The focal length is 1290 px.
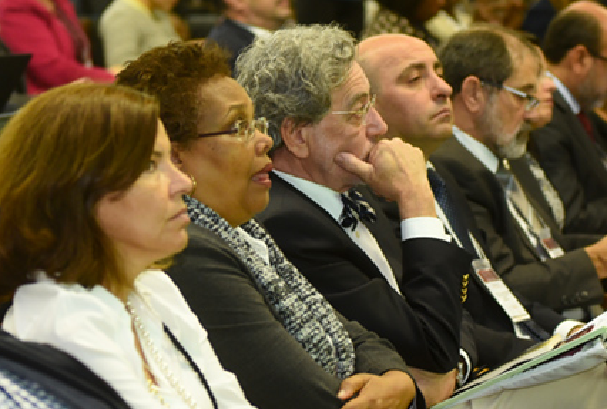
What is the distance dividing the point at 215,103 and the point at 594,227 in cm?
203

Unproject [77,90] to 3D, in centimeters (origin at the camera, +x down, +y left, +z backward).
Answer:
(-16, 31, -174)

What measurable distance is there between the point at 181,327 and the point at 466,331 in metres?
1.00

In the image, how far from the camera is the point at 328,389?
2.09 metres

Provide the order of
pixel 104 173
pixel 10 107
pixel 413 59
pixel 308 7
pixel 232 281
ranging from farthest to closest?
pixel 308 7 → pixel 10 107 → pixel 413 59 → pixel 232 281 → pixel 104 173

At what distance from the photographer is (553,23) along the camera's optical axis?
182 inches

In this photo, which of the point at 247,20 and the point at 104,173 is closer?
the point at 104,173

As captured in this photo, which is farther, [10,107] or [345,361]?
[10,107]

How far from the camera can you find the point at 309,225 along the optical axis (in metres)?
2.45

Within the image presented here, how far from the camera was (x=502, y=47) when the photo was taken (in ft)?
11.4

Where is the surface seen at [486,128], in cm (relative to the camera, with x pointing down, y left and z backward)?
(-20, -48, -345)

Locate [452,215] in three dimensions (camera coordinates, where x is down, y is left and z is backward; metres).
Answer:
(0.03, -0.33, -2.90)

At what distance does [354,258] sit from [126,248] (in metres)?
0.85

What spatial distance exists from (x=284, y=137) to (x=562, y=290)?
91cm

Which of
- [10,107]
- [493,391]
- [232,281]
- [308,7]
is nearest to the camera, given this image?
[232,281]

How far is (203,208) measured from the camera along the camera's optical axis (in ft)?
7.26

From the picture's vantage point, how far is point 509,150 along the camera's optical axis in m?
3.45

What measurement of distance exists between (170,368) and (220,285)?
0.95ft

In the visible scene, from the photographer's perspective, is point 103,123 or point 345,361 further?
point 345,361

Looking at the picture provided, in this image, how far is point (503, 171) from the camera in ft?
11.3

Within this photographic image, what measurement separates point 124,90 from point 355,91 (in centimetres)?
95

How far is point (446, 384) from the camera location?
2.50 m

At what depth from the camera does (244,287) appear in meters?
2.11
